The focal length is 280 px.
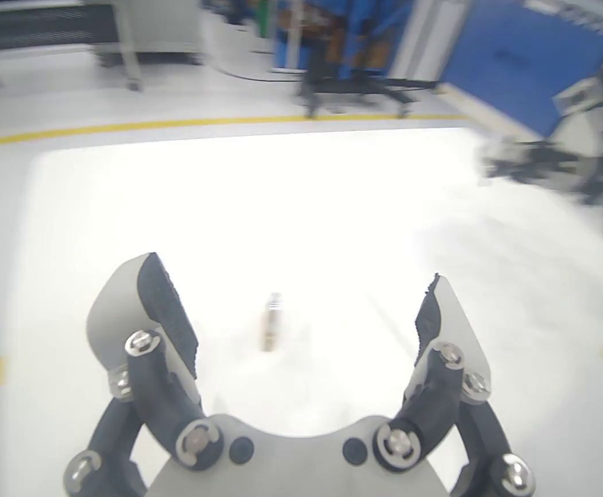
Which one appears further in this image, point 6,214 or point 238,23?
point 238,23

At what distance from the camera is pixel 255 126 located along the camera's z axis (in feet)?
6.996

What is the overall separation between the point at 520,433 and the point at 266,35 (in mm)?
4707

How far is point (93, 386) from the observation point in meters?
0.220

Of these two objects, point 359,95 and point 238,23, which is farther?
point 238,23

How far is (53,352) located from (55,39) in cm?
265.8

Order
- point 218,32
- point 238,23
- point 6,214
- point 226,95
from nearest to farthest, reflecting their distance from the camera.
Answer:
point 6,214, point 226,95, point 218,32, point 238,23

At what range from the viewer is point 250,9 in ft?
14.503

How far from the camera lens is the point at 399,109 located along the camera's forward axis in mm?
2722

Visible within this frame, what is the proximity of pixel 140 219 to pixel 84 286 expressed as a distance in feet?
0.364

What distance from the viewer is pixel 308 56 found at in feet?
7.372

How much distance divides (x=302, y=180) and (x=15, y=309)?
0.406 m

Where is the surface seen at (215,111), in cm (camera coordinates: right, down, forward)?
(-68.7, -109.0, 220.6)

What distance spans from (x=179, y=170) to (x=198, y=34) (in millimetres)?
3127

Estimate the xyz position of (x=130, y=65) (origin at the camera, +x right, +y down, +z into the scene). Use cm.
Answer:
(-135.5, -144.5, 213.4)

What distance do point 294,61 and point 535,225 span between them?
3.155 m

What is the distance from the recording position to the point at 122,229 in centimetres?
33.3

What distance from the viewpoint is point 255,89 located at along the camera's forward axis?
2.640 metres

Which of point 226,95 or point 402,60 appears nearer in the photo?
point 226,95

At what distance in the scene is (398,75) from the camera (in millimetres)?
3165

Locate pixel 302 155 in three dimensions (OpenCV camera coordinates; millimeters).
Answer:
(2, -180, 540)

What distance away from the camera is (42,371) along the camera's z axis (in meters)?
0.217

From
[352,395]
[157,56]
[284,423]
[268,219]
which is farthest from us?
[157,56]
